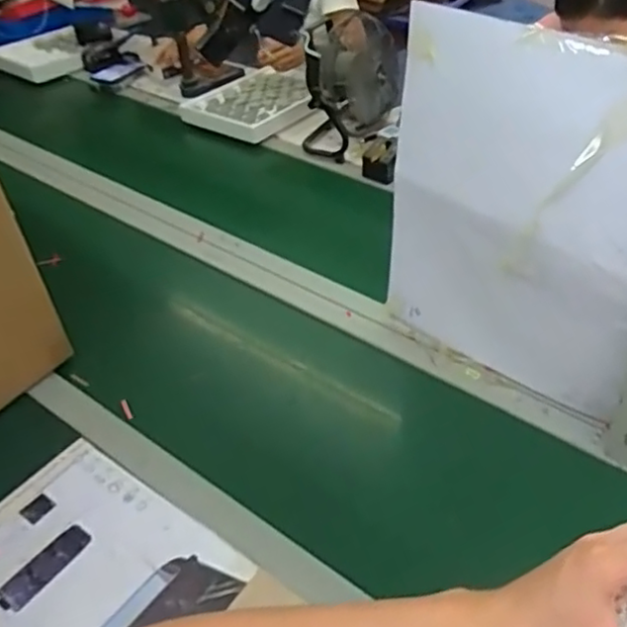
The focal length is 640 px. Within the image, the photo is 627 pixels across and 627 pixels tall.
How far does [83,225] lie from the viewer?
1427mm

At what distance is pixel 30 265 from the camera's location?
919 millimetres

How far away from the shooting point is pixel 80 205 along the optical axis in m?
1.430

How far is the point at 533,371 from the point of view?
877 mm

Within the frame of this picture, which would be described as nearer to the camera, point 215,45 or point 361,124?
point 215,45

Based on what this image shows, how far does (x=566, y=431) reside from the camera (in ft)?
2.842

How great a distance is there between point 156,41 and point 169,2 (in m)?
0.397

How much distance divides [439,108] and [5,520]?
0.712m

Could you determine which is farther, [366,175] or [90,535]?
[366,175]

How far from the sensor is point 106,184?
1430mm

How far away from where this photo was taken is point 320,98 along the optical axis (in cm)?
132.6

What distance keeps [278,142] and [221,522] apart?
0.938 m

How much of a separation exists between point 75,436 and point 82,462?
4.7 cm

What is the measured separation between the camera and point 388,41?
143.4 centimetres

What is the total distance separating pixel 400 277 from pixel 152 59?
4.190 feet

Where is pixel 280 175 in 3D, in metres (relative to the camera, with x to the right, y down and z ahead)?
(-0.078, -0.334, 1.540)

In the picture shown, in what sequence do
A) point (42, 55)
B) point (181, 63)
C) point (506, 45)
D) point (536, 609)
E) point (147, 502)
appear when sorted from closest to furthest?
point (536, 609) < point (506, 45) < point (147, 502) < point (181, 63) < point (42, 55)

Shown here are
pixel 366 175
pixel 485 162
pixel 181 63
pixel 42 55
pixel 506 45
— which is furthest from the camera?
pixel 42 55

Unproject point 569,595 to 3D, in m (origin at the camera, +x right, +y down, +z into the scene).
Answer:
(0.150, 0.163, 0.382)

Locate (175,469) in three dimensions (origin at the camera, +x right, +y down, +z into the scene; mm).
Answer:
(-166, 188, 882)

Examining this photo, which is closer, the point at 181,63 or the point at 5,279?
the point at 5,279

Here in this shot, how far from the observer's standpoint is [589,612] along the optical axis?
1.232 feet

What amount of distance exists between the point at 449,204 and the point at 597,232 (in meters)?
0.228
